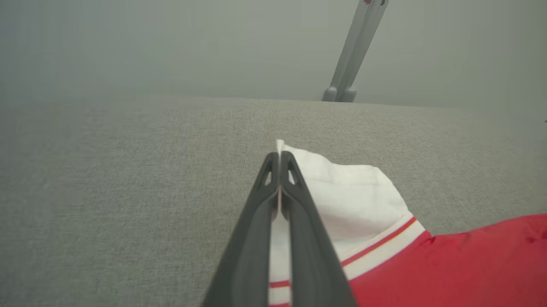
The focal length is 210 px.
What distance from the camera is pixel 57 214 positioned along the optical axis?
15.7cm

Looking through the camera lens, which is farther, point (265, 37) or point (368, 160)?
point (265, 37)

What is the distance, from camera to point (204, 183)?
0.19 m

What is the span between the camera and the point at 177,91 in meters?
0.57

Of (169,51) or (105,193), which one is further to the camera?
(169,51)

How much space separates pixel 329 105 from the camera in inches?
13.84

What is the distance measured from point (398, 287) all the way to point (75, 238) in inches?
9.45

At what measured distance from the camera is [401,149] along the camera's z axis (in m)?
0.26

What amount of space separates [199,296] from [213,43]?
51.4 centimetres

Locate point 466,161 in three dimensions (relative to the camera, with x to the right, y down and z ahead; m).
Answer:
(0.254, 0.020, 0.265)

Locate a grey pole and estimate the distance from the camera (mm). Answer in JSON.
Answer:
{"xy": [354, 51], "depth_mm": 568}

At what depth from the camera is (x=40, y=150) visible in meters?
0.20

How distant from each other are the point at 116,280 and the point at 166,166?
98mm

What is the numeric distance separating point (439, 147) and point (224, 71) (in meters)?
0.49

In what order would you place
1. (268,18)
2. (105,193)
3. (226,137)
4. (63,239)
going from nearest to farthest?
1. (63,239)
2. (105,193)
3. (226,137)
4. (268,18)

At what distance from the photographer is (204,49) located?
1.660 feet

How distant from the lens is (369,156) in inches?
9.68

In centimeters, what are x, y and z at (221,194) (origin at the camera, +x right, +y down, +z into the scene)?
(-4.6, 4.3, 18.6)
